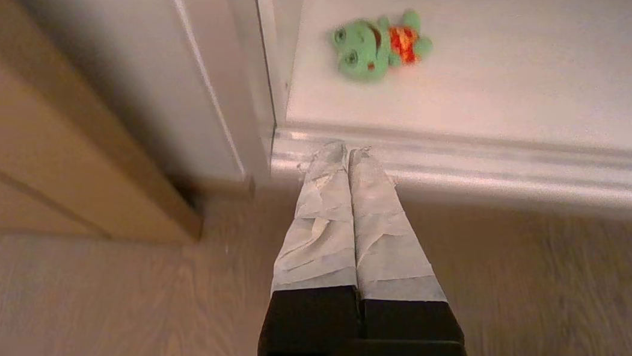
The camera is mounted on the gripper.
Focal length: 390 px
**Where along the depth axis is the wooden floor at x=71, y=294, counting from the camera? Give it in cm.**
about 65.4 cm

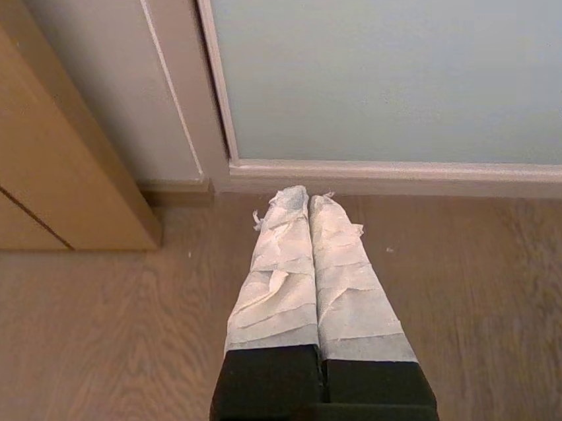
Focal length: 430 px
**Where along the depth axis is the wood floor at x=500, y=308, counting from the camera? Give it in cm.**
about 69.9 cm

